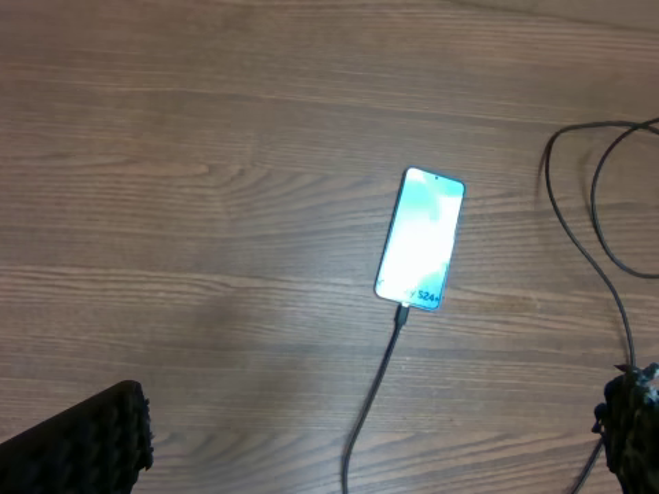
estimated depth of the spot at (32, 179):
49.5 centimeters
the spot at (510, 168) camera distance:
54.1 centimeters
depth at the spot at (293, 114):
53.1 centimeters
estimated depth of the spot at (320, 312):
49.3 centimeters
the spot at (240, 89) range from camera:
53.1 centimeters
depth to the spot at (455, 316):
50.3 centimeters
depth reading for the spot at (294, 323):
48.8 centimeters
